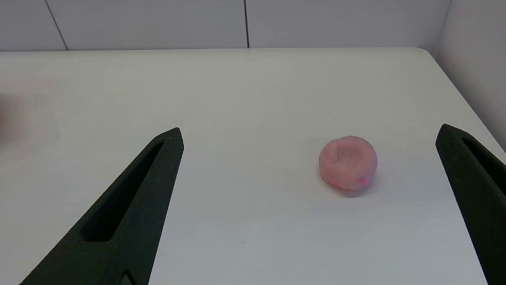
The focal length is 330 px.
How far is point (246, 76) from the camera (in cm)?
56.3
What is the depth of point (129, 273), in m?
0.081
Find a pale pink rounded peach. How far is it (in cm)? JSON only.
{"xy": [347, 155], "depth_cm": 33.9}
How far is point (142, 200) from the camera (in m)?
0.091
